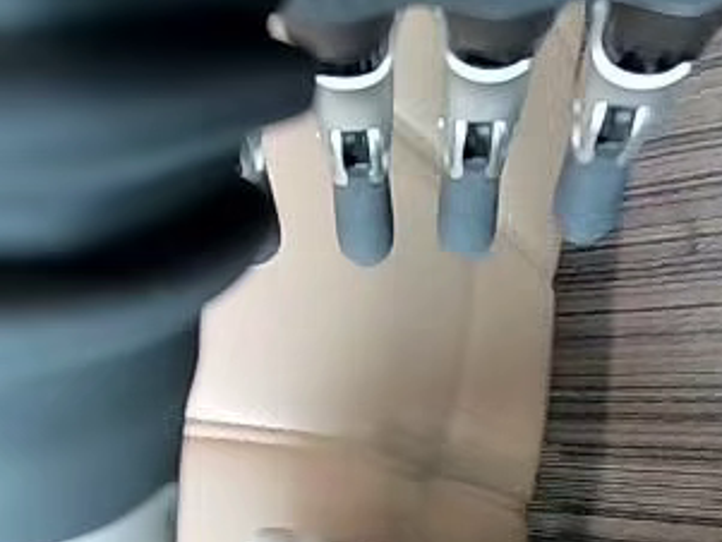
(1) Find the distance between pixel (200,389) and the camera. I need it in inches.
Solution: 15.3 in.
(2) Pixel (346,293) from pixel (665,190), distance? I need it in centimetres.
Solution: 42.0 cm.
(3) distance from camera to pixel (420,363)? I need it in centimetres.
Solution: 41.6 cm.
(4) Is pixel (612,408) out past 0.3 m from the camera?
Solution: Yep.
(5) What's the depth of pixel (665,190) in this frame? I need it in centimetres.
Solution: 71.0 cm.
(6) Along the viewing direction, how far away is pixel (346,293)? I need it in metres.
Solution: 0.404 m.
